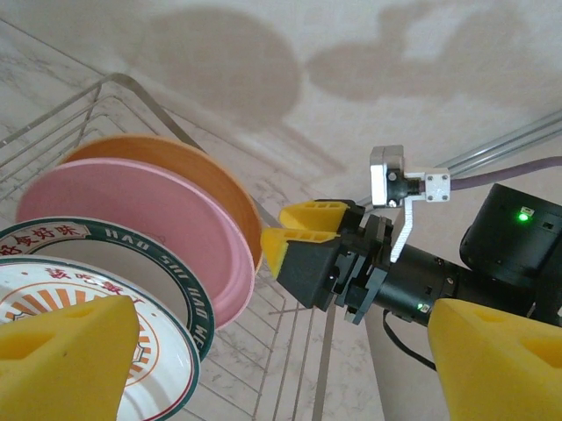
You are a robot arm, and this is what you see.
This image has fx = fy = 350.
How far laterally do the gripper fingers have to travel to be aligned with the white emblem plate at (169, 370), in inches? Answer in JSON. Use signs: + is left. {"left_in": 3}
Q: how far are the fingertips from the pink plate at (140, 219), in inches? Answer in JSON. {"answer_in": 8}
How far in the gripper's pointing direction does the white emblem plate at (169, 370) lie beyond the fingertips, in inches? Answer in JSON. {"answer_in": 4}
